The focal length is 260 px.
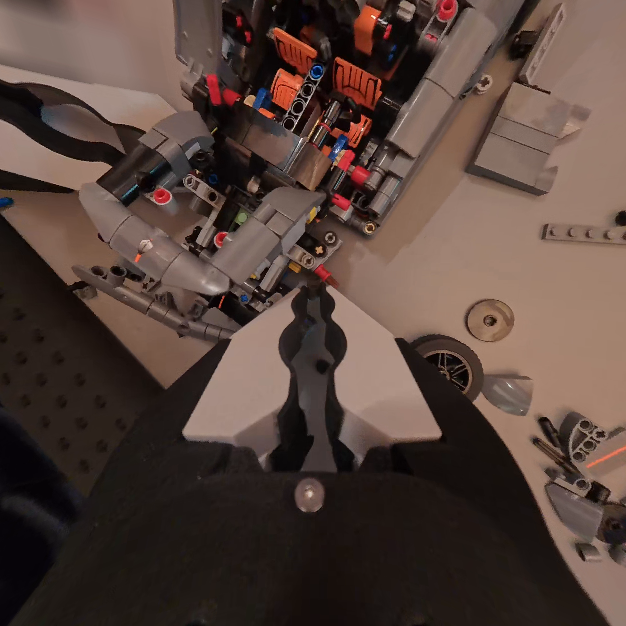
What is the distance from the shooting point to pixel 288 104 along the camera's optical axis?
0.427 feet

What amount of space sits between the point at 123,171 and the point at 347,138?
9.3 cm

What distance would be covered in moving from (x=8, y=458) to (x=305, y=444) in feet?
0.743

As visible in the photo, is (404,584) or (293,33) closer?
(404,584)

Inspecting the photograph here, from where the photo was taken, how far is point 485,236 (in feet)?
0.479

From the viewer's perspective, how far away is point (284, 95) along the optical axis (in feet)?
0.423

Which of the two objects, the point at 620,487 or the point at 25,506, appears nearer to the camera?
the point at 620,487

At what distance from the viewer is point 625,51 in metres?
0.126

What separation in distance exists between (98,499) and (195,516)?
0.073 feet

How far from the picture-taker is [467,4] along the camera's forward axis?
0.312 ft

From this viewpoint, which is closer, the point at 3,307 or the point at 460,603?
the point at 460,603

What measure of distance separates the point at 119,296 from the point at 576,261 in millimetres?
240

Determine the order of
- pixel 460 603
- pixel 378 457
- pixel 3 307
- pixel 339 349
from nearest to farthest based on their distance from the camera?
pixel 460 603, pixel 378 457, pixel 339 349, pixel 3 307

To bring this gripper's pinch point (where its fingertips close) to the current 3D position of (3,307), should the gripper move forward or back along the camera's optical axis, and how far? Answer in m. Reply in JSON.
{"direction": "forward", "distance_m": 0.035}

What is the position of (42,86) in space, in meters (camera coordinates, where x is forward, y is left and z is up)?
(0.107, 0.110, 0.092)

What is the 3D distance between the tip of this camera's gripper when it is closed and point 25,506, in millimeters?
259

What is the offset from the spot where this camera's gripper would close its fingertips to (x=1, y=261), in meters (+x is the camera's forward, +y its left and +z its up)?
(0.035, 0.223, 0.022)

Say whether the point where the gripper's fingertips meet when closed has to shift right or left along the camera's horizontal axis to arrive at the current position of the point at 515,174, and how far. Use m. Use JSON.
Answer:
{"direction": "right", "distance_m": 0.102}

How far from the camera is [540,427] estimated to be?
0.492 ft

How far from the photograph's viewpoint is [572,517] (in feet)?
0.475

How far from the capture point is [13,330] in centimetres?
18.7

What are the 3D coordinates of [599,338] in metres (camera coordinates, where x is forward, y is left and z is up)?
(0.140, -0.153, -0.013)

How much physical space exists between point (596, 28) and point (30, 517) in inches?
17.58

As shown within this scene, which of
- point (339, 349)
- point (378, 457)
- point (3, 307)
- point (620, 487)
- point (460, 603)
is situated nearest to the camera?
point (460, 603)

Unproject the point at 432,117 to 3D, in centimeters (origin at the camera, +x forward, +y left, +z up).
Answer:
(10.5, -4.7, 7.8)

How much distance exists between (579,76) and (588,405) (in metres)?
0.170

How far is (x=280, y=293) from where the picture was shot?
0.151m
